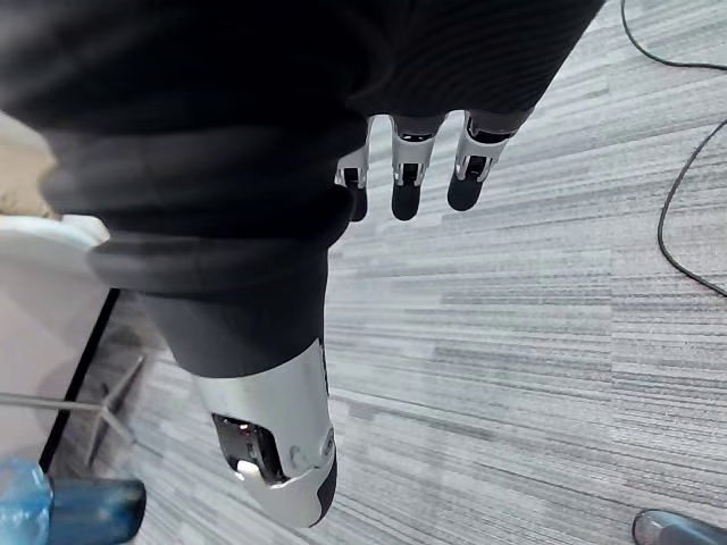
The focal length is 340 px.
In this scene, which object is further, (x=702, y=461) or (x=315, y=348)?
(x=702, y=461)

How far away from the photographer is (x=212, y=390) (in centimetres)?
6.7

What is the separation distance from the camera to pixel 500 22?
0.058 m

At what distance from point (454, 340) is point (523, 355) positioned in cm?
12.5

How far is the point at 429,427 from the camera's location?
648mm

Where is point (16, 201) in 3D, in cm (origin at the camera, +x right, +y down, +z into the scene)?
(-131.1, -32.6, 129.5)

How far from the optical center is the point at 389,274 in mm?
819

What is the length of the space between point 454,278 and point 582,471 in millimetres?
381

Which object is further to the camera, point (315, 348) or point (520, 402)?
point (520, 402)

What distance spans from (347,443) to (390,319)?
0.284 meters

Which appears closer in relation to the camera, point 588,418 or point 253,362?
point 253,362

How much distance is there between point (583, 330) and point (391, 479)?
43.8cm

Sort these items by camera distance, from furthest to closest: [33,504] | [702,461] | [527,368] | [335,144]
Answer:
[33,504], [527,368], [702,461], [335,144]

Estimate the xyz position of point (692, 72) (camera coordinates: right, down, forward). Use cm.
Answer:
(58.9, -37.5, 58.2)

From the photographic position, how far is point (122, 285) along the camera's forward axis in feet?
0.173

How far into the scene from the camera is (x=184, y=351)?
6.2 cm

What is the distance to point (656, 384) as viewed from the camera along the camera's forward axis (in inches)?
19.26

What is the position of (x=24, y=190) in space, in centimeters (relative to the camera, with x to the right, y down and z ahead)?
(-131.6, -38.0, 133.3)

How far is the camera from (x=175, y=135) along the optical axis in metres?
0.043

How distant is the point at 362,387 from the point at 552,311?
40.8 centimetres

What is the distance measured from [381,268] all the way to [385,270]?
0.048 feet

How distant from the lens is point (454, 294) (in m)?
0.705

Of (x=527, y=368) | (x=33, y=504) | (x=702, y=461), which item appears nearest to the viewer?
(x=702, y=461)
